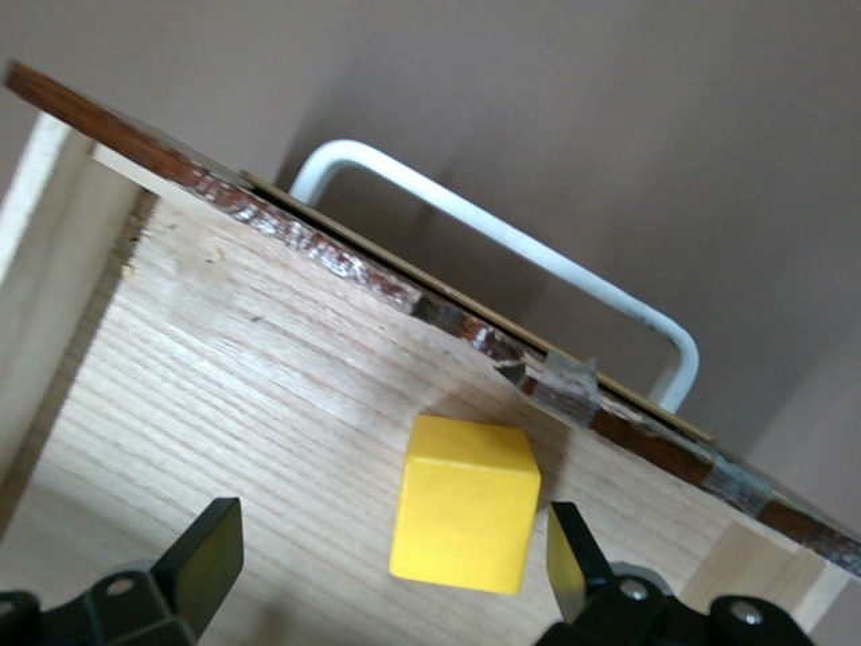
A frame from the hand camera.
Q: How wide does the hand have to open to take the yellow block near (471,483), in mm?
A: 48 millimetres
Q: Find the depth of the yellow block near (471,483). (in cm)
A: 18.6 centimetres
